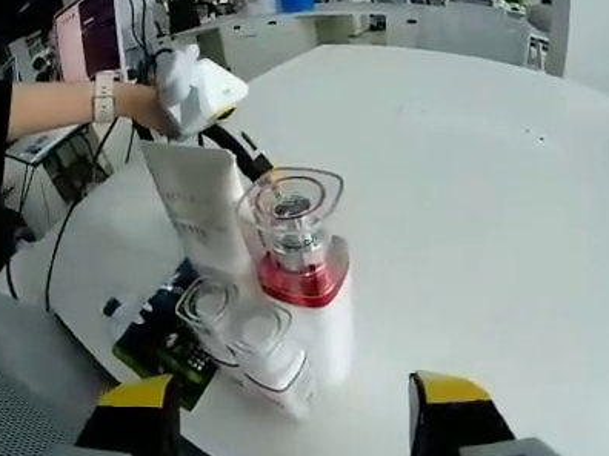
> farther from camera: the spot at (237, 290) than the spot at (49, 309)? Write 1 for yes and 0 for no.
0
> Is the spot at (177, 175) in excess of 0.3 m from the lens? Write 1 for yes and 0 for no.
0
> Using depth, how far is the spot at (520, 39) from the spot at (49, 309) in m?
1.392 m
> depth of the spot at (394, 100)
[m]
0.587 m
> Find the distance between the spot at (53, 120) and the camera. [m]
0.242 m
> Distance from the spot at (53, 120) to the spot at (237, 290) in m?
0.278 m
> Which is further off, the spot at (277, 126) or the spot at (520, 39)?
the spot at (520, 39)
